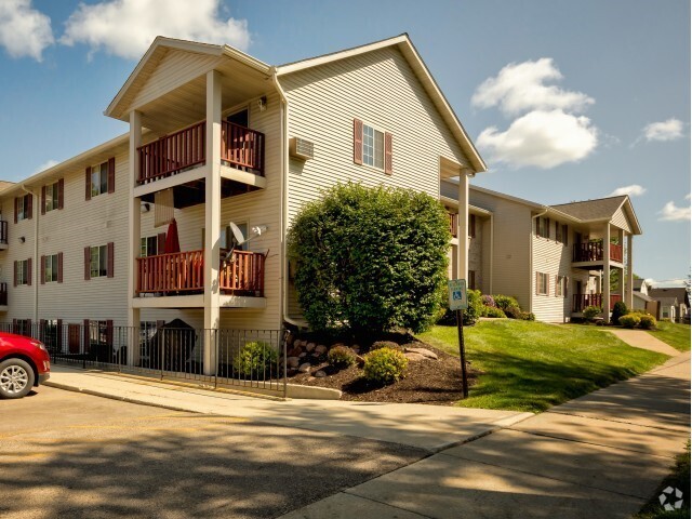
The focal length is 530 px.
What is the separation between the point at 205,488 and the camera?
488cm

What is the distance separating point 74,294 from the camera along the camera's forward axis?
22625 mm

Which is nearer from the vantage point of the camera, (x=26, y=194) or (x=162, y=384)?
(x=162, y=384)

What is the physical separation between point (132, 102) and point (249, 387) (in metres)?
10.3

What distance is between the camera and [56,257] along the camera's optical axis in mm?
24125

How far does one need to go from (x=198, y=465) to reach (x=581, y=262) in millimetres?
32775

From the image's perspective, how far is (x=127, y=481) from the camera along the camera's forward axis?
5043 mm

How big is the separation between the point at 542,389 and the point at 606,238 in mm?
24856

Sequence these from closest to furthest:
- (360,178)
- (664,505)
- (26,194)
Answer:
(664,505) < (360,178) < (26,194)

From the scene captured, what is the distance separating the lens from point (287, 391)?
10.7m

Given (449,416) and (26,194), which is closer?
(449,416)

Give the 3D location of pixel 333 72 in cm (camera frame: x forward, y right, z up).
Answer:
(1639, -38, 573)

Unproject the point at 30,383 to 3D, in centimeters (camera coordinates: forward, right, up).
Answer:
(1034, -611, -240)

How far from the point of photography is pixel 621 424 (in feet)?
25.7

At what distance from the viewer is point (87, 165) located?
73.0 feet

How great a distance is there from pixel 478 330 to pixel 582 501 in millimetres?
13442

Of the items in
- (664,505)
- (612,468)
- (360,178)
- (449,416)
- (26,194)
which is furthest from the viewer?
(26,194)

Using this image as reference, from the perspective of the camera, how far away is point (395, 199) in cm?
1360

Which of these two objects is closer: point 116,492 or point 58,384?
point 116,492

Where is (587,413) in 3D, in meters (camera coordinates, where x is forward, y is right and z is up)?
(8.53, 3.86, -2.46)

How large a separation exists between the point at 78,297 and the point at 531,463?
2109cm

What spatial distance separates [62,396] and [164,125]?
9841 mm

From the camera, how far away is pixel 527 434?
281 inches
